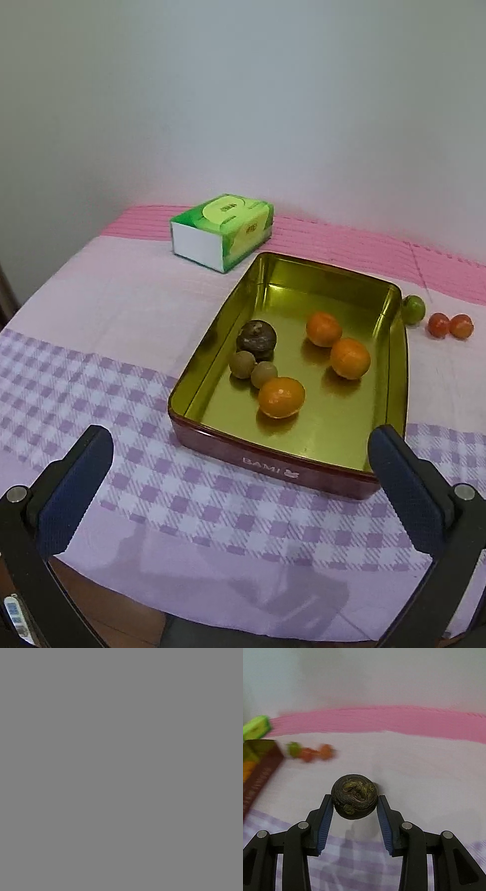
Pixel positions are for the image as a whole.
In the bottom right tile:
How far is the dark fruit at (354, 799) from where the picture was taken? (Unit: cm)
10.5 cm
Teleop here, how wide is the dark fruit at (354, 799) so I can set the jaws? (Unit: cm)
3.8 cm
